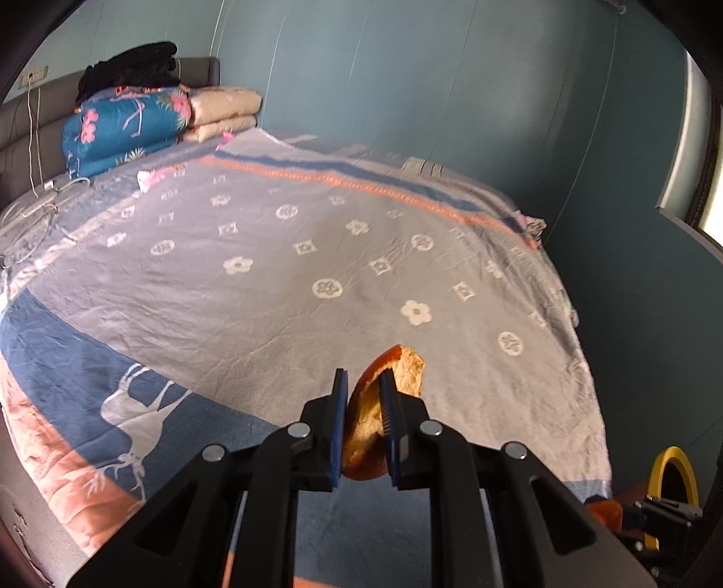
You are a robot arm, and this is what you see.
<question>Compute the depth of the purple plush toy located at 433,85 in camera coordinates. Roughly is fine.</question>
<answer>No purple plush toy in view, so I can't say.</answer>
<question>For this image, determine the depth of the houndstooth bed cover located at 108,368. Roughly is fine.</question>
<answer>I can't tell, because I don't see any houndstooth bed cover.</answer>
<question>Where in the image can you see a grey flower-patterned cover?</question>
<answer>316,253</answer>
